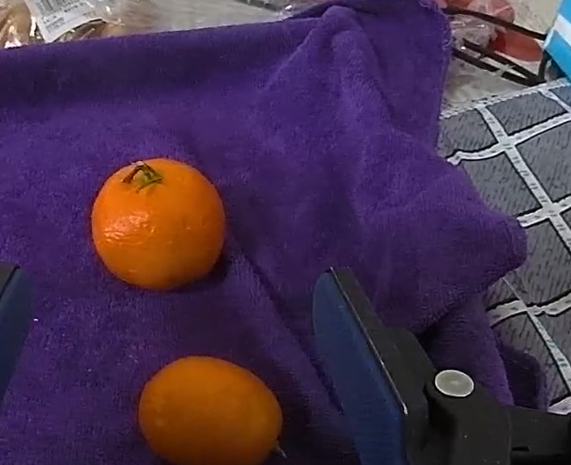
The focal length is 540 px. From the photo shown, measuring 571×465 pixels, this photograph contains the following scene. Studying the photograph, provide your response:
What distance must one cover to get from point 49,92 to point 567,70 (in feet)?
0.860

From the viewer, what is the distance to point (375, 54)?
0.772 ft

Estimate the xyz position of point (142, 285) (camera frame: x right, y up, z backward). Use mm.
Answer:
(-45, -17, -167)

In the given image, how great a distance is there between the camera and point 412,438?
0.075 metres

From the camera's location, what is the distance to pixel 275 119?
22.7 centimetres

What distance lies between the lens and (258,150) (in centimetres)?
22.1

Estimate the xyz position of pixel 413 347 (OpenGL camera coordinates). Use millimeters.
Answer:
(23, -20, -92)

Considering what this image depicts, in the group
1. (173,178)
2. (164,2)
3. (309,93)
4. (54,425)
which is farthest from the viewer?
(164,2)

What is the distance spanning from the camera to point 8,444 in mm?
135

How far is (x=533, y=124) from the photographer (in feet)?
0.746

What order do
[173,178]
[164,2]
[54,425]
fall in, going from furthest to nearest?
[164,2]
[173,178]
[54,425]

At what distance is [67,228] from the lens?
0.620ft

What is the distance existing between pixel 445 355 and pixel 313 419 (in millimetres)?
39

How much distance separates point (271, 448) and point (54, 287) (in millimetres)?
93

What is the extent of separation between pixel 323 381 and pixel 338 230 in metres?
0.059

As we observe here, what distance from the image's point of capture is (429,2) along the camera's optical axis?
235 mm

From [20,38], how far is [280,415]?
0.233 meters

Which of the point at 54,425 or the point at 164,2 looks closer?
the point at 54,425

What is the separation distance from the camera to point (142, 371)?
0.510 ft

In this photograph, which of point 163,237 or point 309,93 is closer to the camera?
point 163,237

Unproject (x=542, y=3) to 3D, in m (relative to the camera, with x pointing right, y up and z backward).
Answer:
(0.186, 0.145, -0.319)

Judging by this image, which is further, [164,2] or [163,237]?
[164,2]

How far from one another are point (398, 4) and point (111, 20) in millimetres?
147
